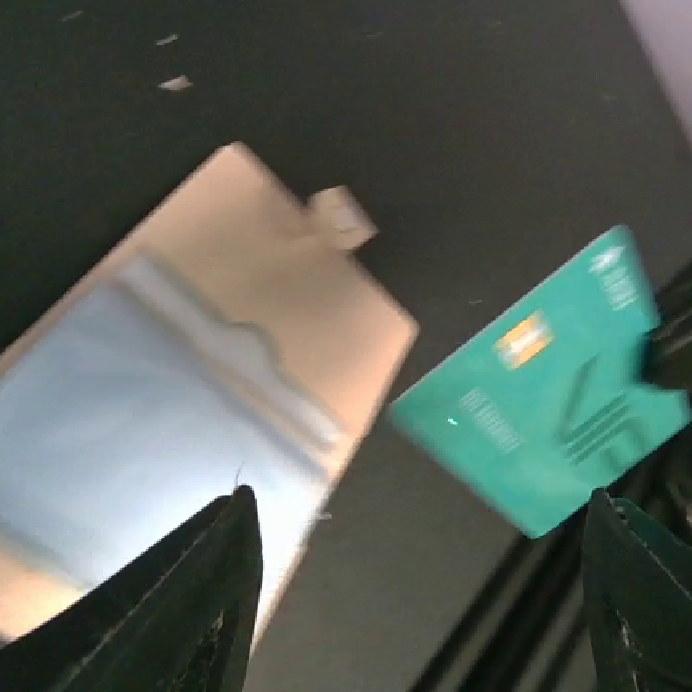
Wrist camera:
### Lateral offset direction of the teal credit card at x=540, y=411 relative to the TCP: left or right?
For the teal credit card at x=540, y=411, it's right.

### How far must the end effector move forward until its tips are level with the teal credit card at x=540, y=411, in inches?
1.6 inches.

